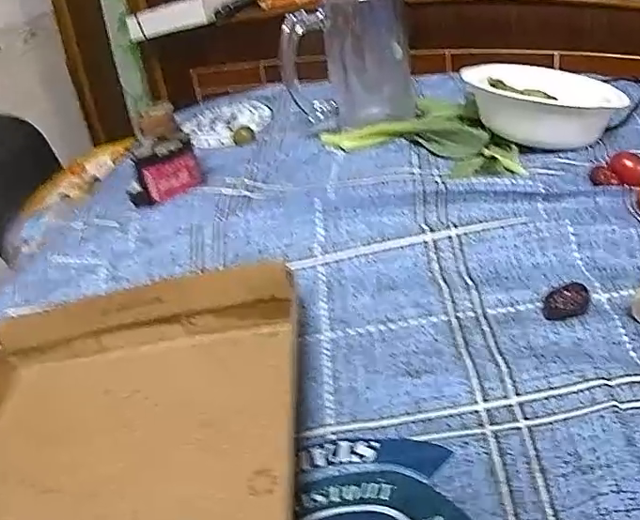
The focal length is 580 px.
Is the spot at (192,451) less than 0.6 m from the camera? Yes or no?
Yes
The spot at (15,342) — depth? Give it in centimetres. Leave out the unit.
33.0
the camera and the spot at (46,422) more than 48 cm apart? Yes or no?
No
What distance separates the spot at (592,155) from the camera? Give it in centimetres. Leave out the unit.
45.4
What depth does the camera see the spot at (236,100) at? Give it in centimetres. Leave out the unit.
72.8
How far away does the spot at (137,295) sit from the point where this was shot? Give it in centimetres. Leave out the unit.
31.8
